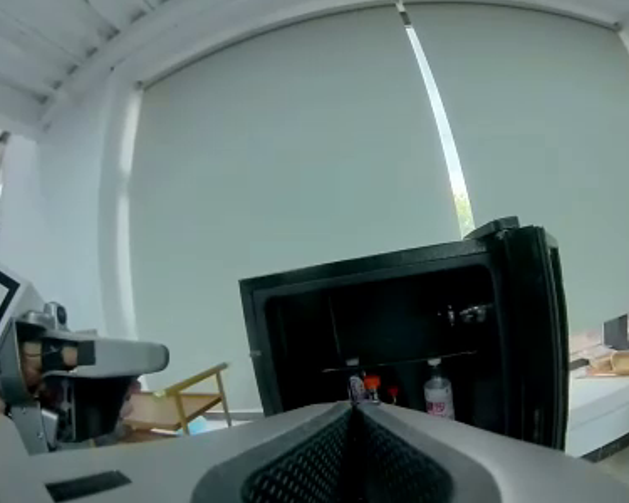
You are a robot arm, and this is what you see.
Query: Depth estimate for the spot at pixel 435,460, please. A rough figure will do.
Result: 5 centimeters.
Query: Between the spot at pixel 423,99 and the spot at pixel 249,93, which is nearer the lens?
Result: The spot at pixel 423,99.
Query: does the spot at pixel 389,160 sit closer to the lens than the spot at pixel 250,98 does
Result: Yes.
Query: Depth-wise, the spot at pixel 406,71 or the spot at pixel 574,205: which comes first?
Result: The spot at pixel 574,205.
